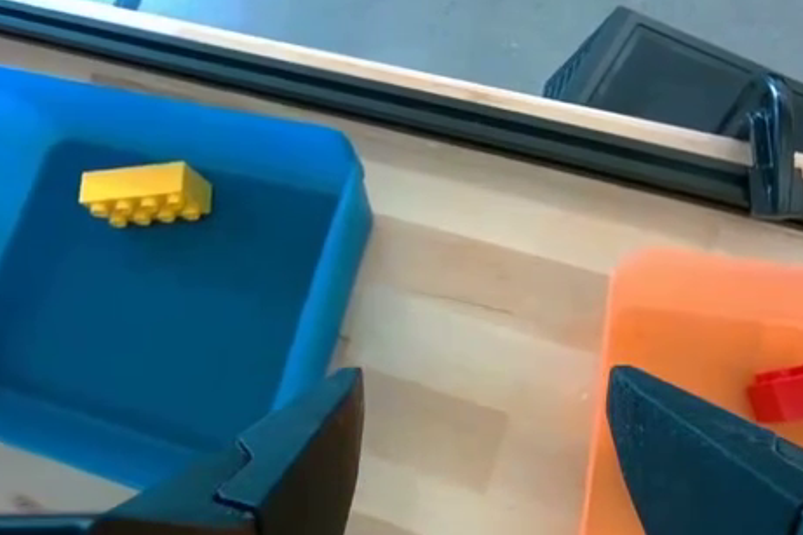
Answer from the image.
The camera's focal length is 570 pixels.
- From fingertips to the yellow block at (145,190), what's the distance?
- 29.1 cm
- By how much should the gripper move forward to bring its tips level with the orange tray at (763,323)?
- 17.2 cm
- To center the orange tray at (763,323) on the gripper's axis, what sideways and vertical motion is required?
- Right: 15.1 cm and down: 5.5 cm
